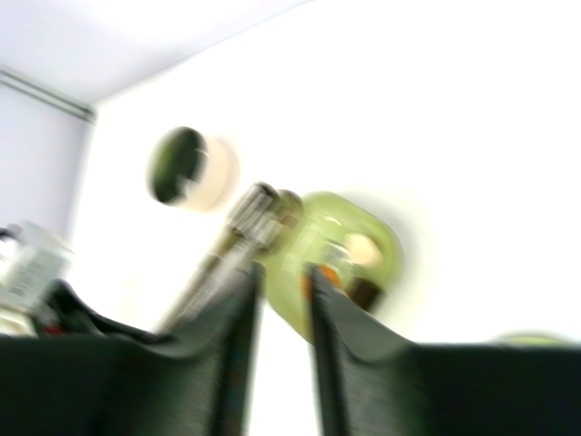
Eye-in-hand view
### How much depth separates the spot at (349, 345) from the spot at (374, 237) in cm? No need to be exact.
Around 29 centimetres.

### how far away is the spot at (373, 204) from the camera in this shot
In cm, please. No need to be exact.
Around 39 centimetres.

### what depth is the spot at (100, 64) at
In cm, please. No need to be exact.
Around 69 centimetres.

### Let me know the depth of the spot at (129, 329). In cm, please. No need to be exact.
Around 30 centimetres.

